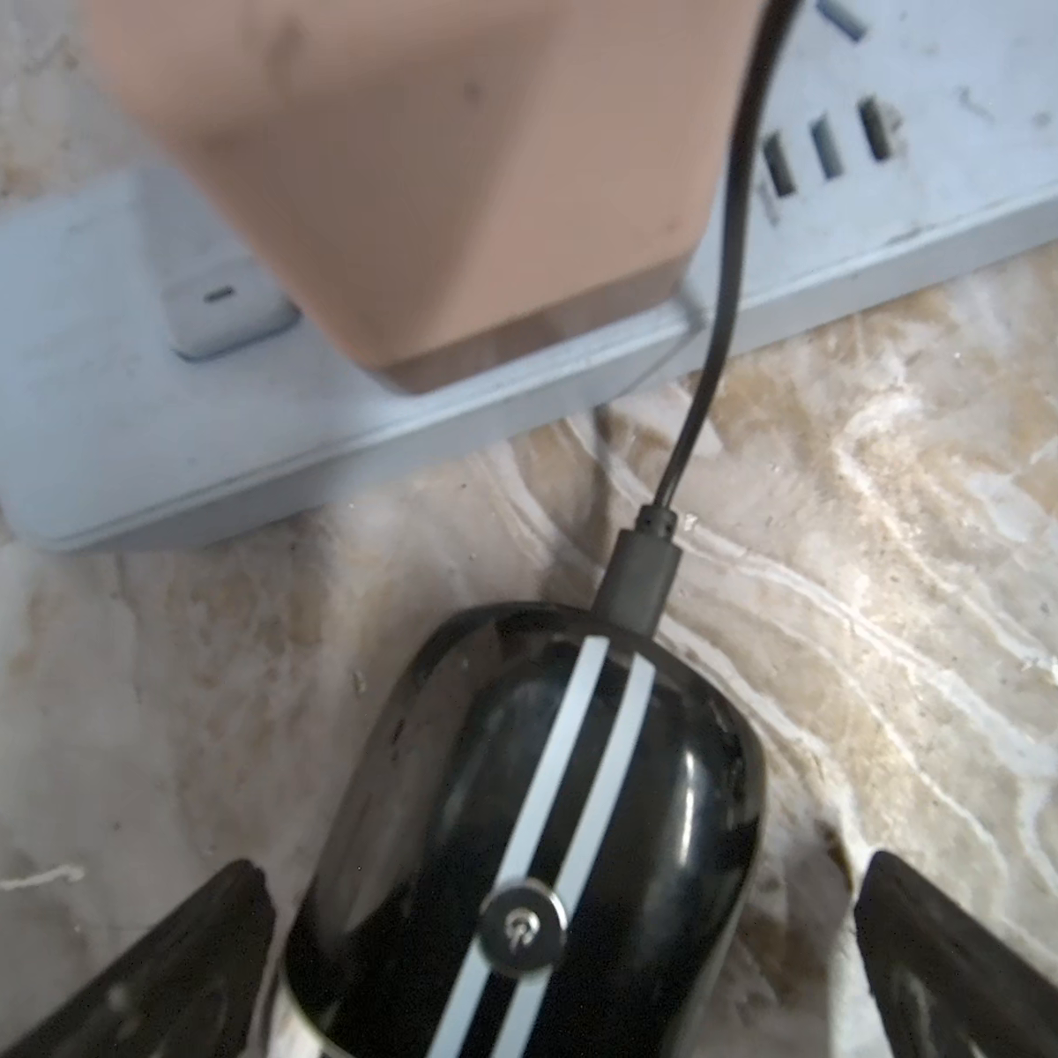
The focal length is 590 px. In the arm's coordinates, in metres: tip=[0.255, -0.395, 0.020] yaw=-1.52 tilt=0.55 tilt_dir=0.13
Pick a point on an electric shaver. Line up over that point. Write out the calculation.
Electric shaver: pixel (599, 753)
Going straight down, the gripper lands at: (563, 886)
Offset right in the picture ≈ 0.005 m
Offset up in the picture ≈ 0.026 m
Picture right, in the arm's axes = (cos(yaw), sin(yaw)) = (cos(-1.52), sin(-1.52)) = (0.051, -0.999)
Picture up, in the arm's axes = (-sin(yaw), cos(yaw)) = (0.999, 0.051)
Move = offset right · picture right + offset up · picture up = 0.005 · (0.051, -0.999) + 0.026 · (0.999, 0.051) = (0.026, -0.004) m
Goal = tip + move = (0.255, -0.395) + (0.026, -0.004) = (0.281, -0.399) m
Length of the move = √(0.026² + (-0.004)²) = 0.026 m
Lined up before the move (within 0.02 m)? 0.026 ≥ 0.02, so no
